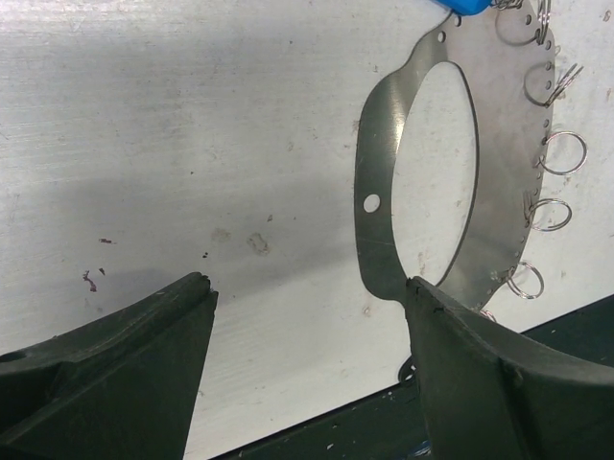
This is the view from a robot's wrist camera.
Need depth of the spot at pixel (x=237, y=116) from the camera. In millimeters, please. Roughly 149 millimeters from the viewpoint.
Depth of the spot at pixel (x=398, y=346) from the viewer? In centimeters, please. 23 centimeters, roughly.
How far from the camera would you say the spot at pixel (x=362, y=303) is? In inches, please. That's 8 inches.
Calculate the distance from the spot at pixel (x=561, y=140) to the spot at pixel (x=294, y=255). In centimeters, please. Around 17 centimeters.
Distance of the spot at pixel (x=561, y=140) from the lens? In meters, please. Maybe 0.23 meters.
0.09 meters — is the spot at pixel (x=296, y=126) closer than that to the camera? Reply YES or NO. NO
